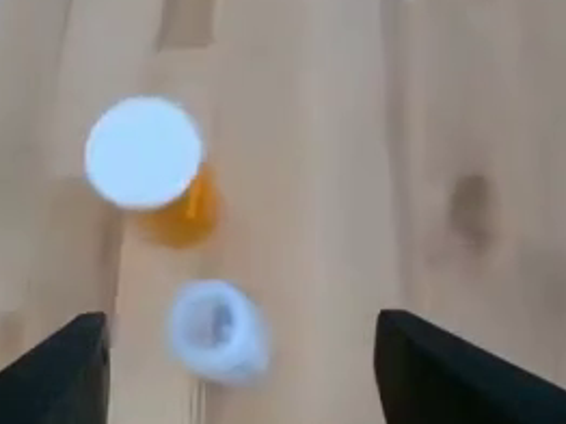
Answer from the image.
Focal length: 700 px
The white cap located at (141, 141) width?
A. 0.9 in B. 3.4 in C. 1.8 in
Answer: C
